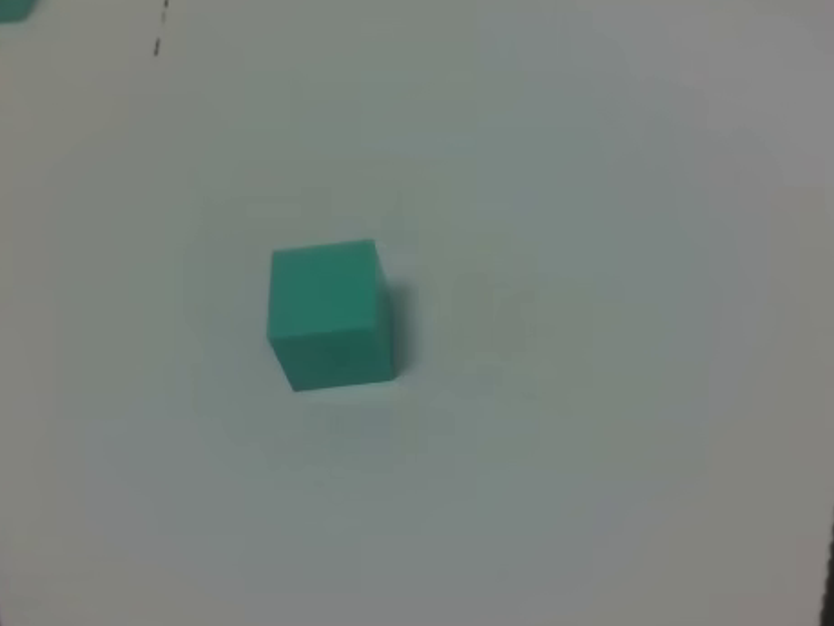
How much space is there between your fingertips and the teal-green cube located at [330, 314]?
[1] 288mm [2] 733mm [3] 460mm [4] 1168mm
1
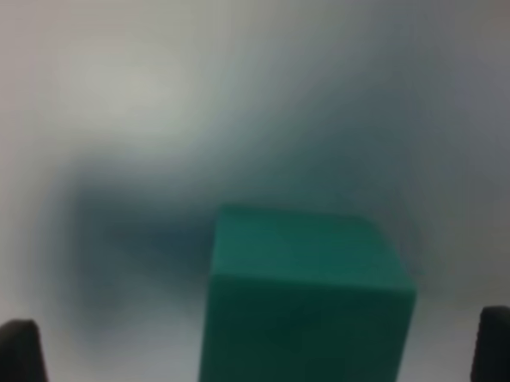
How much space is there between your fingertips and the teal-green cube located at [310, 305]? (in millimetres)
20mm
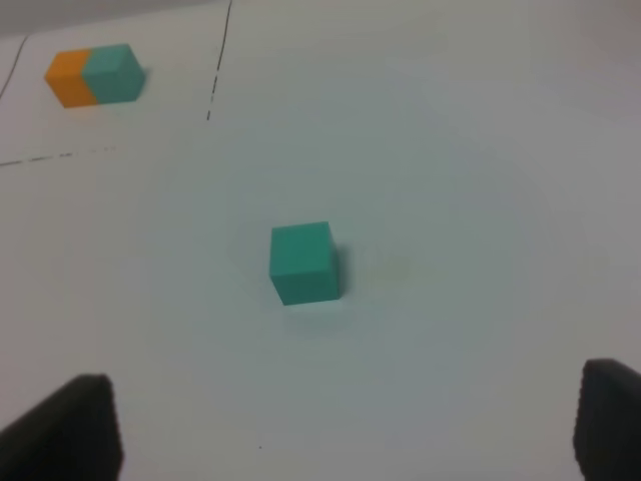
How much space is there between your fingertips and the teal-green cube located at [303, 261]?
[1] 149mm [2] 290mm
2
